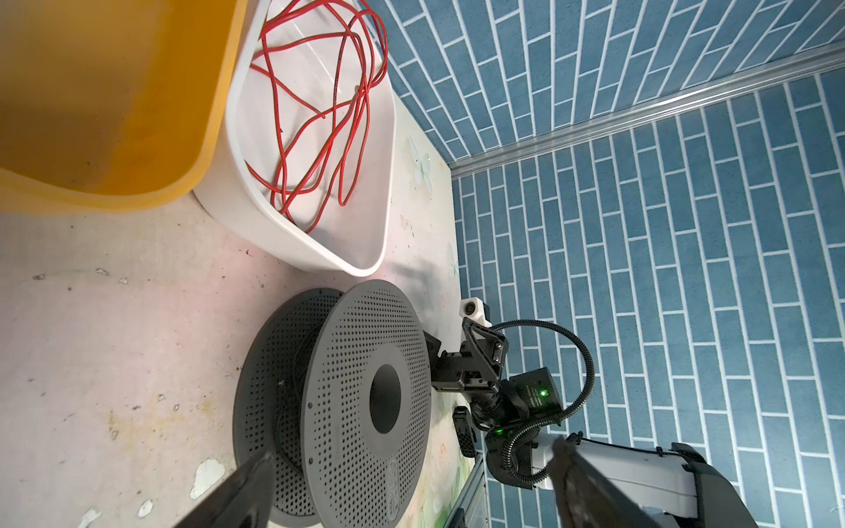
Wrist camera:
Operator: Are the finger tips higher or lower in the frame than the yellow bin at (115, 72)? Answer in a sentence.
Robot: In the frame, the finger tips appear lower than the yellow bin at (115, 72).
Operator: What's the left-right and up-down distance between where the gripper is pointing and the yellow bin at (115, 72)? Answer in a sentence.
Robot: To aim the arm at the yellow bin, jog it 6.3 inches left and 4.5 inches up.
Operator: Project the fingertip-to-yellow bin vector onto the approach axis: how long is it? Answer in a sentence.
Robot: Depth-wise, along the approach, the yellow bin lies in front of the fingers by 5.4 inches.
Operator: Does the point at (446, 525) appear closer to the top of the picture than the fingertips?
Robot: No.
